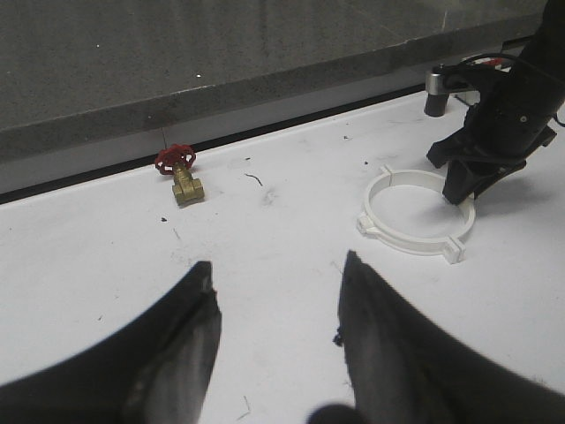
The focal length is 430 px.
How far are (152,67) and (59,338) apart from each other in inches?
14.05

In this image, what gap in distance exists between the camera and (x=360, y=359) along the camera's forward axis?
0.322 ft

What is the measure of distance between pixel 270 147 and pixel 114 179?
210 mm

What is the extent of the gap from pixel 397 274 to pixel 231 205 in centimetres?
20.6

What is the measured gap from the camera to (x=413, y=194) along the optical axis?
1.724 feet

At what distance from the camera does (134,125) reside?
1.766 ft

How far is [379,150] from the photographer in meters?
0.595

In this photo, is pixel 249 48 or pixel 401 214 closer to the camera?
pixel 401 214

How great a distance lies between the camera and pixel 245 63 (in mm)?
589

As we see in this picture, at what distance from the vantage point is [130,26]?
70.0cm

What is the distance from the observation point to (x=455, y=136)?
42.6 cm

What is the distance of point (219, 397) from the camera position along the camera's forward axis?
348 millimetres

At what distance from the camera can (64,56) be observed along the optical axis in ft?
2.025

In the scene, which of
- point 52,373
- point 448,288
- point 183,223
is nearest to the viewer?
point 52,373

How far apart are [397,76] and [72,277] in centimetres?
52.9

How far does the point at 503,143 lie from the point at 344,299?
36.5 centimetres

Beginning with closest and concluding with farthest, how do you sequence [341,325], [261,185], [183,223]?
[341,325], [183,223], [261,185]

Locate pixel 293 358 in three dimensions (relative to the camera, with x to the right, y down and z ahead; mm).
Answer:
(9, 142, 372)

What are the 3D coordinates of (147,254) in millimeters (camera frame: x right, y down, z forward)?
(-144, 66, 463)

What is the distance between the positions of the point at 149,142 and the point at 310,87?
0.232m

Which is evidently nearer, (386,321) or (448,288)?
(386,321)

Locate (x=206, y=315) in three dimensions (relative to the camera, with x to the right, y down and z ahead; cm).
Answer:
(-1.8, 2.9, 10.2)

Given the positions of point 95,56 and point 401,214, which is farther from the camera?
point 95,56
